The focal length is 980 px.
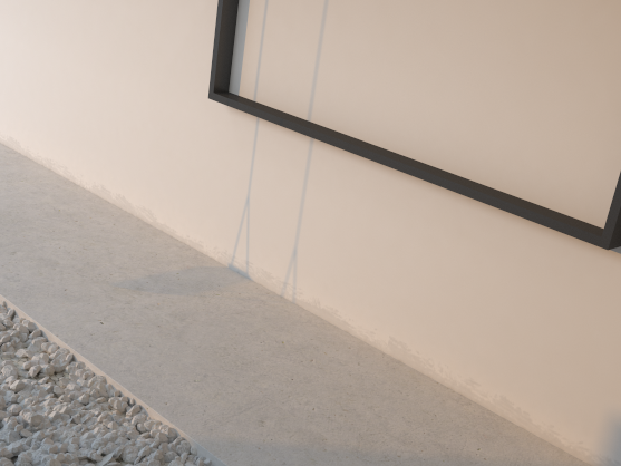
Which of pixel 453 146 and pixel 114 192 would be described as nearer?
pixel 453 146

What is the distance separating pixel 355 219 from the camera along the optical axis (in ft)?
13.0

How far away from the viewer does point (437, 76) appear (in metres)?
3.57

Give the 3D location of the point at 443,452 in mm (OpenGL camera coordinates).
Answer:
(444, -730, -3265)

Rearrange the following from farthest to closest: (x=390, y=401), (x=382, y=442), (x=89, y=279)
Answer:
(x=89, y=279) > (x=390, y=401) > (x=382, y=442)

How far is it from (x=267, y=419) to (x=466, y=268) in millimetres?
920

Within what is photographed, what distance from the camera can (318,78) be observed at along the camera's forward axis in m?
3.98

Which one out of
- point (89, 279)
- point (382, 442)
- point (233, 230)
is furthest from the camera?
point (233, 230)

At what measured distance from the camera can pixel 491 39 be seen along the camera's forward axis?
339 cm

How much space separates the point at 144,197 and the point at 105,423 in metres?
1.99

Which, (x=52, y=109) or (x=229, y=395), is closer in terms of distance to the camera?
(x=229, y=395)

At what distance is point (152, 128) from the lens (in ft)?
15.9

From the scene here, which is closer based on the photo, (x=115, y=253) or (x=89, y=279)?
(x=89, y=279)

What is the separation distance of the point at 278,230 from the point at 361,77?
2.66 ft

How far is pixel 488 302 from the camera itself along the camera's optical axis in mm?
3548

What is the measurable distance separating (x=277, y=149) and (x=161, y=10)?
98 cm

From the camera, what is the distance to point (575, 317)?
331cm

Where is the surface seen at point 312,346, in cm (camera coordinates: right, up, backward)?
(1, -45, -389)

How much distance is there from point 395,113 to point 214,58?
0.95 metres

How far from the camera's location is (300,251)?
4.20 meters

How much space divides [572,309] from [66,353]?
1797mm

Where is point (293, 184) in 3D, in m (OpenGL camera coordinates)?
(-0.07, 0.20, -4.18)

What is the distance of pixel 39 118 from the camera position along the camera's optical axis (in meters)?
5.58
